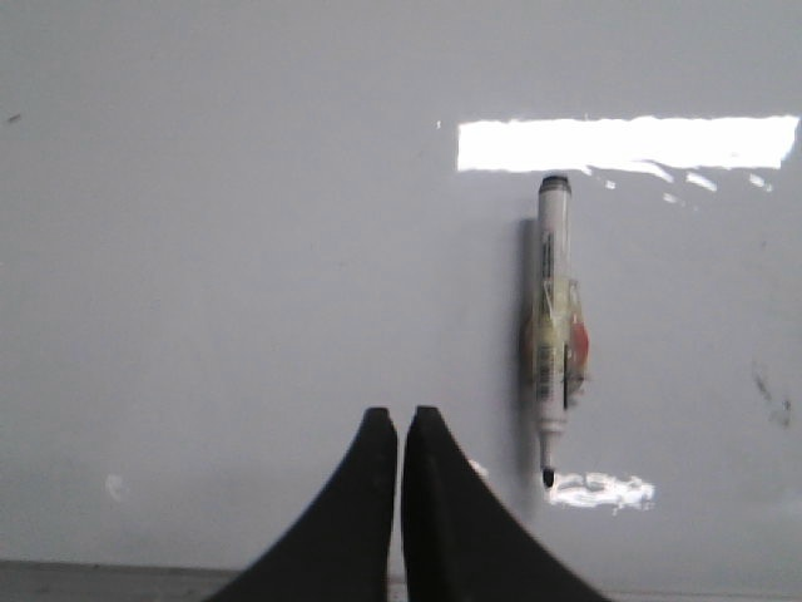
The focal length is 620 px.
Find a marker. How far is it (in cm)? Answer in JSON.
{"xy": [553, 295], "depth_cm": 27.5}
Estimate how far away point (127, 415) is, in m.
0.282
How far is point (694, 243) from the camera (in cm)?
31.6
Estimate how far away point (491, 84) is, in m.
0.337
